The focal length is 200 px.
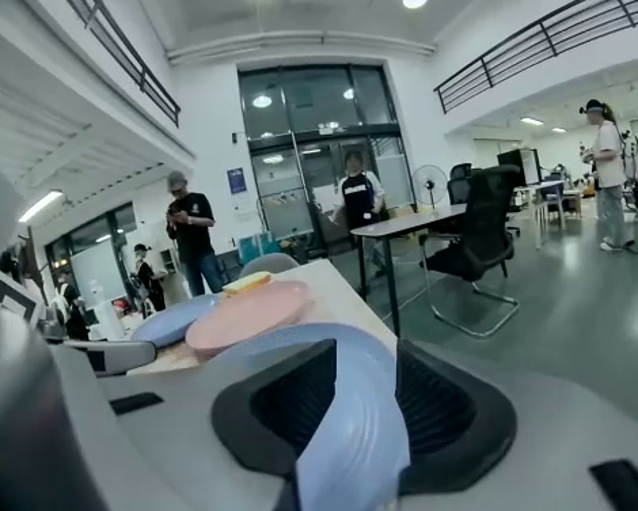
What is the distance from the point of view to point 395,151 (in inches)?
167.92

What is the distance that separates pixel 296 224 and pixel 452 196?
9.368 feet

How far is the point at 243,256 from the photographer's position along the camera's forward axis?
9.615ft

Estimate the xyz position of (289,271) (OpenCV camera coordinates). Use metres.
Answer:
(-0.098, 0.052, 0.700)

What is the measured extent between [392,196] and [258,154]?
300.6 centimetres

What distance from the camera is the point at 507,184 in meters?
0.78

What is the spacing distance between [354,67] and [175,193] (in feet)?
16.25

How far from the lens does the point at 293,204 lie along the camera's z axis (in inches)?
155.06

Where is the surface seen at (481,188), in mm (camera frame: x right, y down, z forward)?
(754, -317, 746)

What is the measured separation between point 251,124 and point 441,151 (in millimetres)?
4358

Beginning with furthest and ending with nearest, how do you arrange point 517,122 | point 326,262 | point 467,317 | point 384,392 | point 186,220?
point 517,122 → point 186,220 → point 467,317 → point 326,262 → point 384,392

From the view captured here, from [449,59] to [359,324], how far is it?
625.5 cm

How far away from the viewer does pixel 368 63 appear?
3729mm

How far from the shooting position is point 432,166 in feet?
10.38

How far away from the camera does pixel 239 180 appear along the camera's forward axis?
3.54 metres

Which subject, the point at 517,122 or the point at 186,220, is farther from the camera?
the point at 517,122

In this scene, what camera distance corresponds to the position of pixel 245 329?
1.207ft

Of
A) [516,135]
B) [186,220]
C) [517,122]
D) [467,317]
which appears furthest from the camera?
[516,135]

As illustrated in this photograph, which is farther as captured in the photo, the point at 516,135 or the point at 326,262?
the point at 516,135

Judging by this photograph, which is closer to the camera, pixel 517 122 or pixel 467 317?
pixel 467 317

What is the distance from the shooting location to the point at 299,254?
3.49 metres

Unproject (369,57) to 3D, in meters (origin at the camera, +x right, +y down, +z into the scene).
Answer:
(0.947, -4.625, 3.513)

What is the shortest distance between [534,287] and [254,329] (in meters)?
1.90
